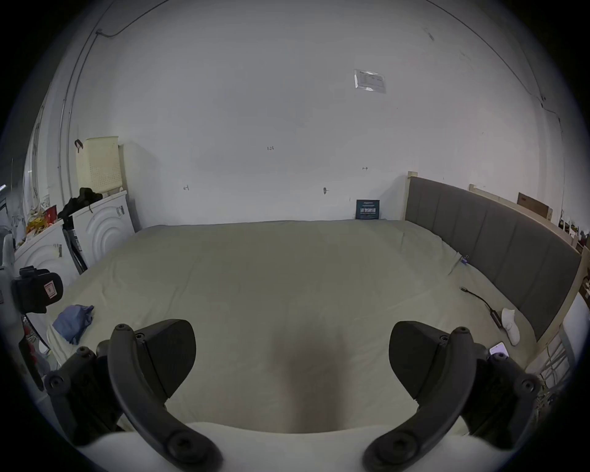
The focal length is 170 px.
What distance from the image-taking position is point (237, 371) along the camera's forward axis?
27.2cm

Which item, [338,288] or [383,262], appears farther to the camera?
[383,262]

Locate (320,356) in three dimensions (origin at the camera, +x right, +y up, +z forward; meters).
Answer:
(0.052, -0.251, 0.307)

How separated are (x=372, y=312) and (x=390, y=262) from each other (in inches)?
10.38

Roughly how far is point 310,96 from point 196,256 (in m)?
1.096

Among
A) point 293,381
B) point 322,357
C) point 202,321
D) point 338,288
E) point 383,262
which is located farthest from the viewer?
point 383,262

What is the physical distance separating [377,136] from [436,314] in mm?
1062

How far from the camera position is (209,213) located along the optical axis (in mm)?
1150

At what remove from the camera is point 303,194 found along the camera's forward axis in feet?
3.622

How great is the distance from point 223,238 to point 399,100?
145.2cm

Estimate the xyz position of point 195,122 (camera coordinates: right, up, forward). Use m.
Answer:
(-0.672, 0.767, 0.890)

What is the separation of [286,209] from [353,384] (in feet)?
3.362

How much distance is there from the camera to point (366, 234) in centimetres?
86.1

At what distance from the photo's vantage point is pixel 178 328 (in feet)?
0.217

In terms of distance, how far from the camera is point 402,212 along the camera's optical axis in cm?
111.9

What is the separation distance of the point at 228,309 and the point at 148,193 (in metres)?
1.329

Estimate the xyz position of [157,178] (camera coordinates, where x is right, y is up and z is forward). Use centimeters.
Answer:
(-106.1, 44.9, 103.1)

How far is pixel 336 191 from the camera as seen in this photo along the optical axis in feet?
3.596

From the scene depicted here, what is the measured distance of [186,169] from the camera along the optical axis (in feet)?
3.343

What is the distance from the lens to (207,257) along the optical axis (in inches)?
26.92

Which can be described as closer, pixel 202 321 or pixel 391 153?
pixel 202 321

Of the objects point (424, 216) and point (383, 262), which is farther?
point (424, 216)

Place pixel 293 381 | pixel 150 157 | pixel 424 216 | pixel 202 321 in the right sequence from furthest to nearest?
pixel 150 157 > pixel 424 216 > pixel 202 321 > pixel 293 381
